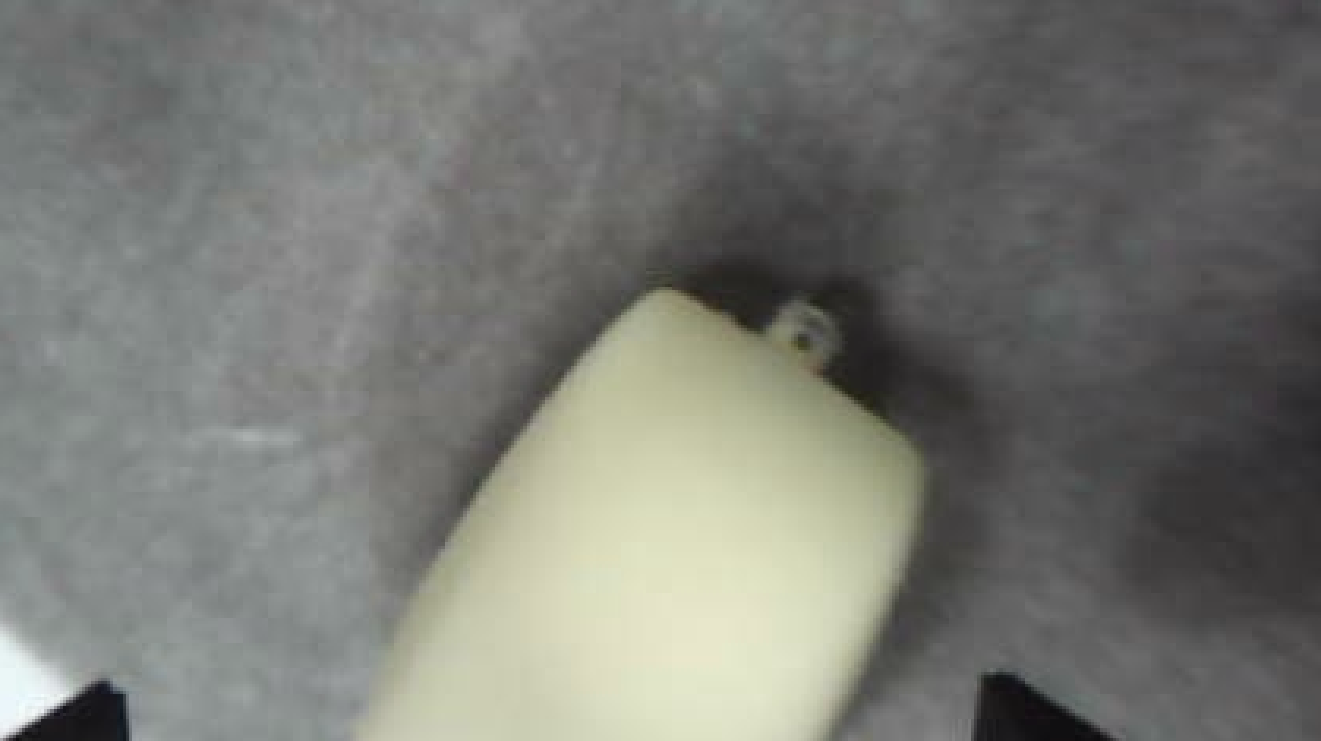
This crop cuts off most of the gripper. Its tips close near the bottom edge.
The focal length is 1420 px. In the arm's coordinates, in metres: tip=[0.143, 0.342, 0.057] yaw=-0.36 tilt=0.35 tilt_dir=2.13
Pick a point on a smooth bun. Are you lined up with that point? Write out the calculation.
Smooth bun: at (632, 638)
Going straight down, the gripper lands at: (556, 727)
Offset right in the image ≈ 0.007 m
Offset up in the image ≈ 0.010 m
Image right, in the arm's axes = (cos(yaw), sin(yaw)) = (cos(-0.36), sin(-0.36)) = (0.936, -0.352)
Image up, in the arm's axes = (-sin(yaw), cos(yaw)) = (0.352, 0.936)
Move = offset right × image right + offset up × image up = 0.007 × (0.936, -0.352) + 0.010 × (0.352, 0.936) = (0.010, 0.007) m
New position = tip + move = (0.143, 0.342) + (0.010, 0.007) = (0.153, 0.349) m
Length of the move = √(0.010² + 0.007²) = 0.012 m
Lined up (within 0.02 m)? 0.012 < 0.02, so yes
